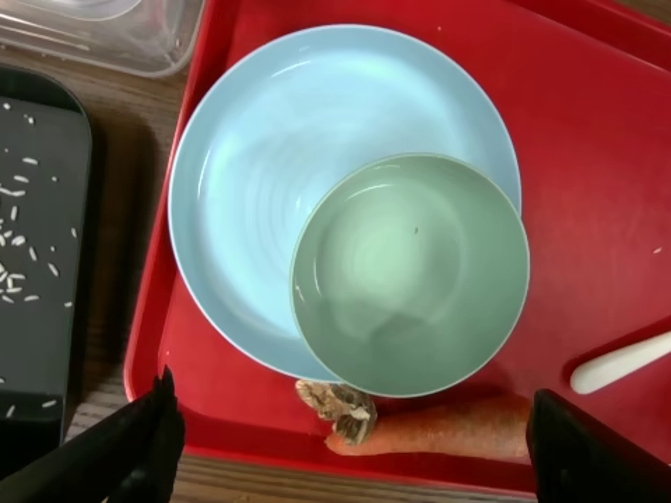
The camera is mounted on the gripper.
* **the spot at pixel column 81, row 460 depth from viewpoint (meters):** 0.066
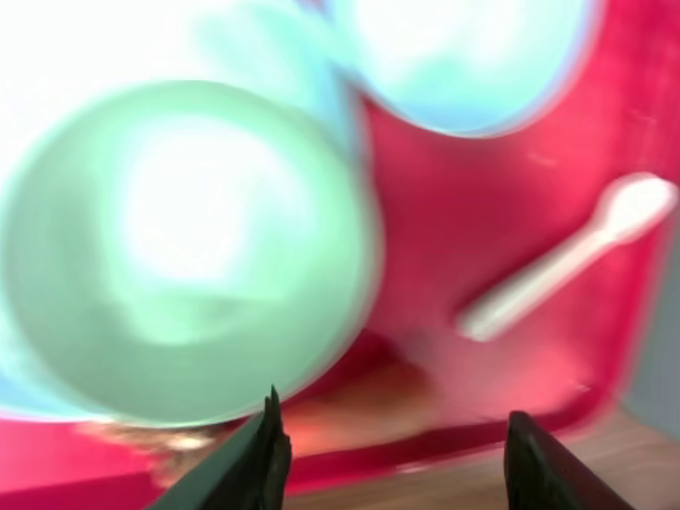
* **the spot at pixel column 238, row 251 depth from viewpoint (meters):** 0.219
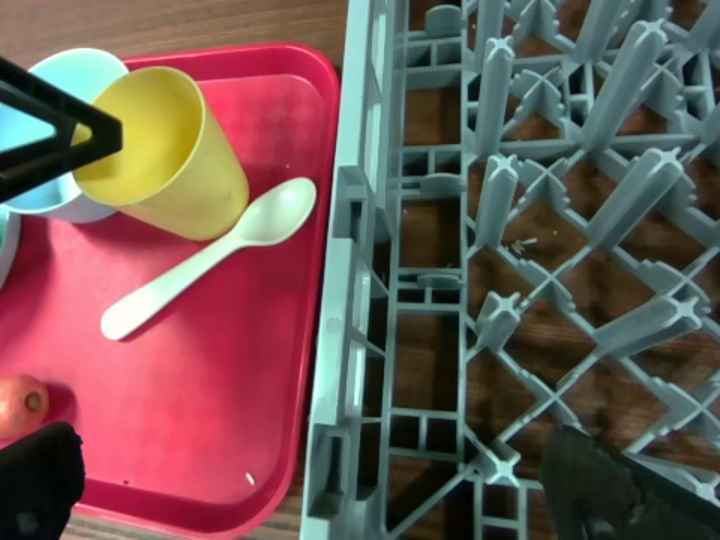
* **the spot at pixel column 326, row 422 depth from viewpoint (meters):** 0.163
